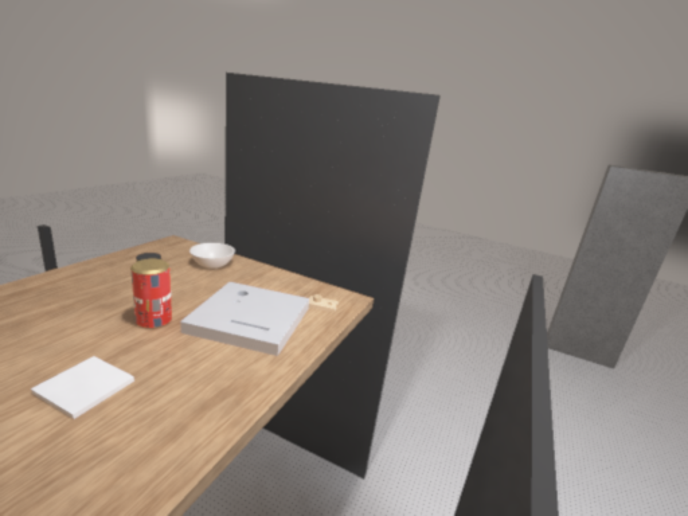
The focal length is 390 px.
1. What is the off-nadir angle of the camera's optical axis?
Approx. 69°
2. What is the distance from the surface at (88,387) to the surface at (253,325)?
Approx. 0.278 m
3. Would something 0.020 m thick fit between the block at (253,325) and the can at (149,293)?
Yes
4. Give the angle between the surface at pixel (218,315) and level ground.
Approx. 0°
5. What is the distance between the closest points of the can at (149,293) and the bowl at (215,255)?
Approx. 0.211 m
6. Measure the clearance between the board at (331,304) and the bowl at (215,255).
Approx. 0.256 m
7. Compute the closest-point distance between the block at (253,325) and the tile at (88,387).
Approx. 0.136 m
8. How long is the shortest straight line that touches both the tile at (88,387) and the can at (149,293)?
Approx. 0.107 m
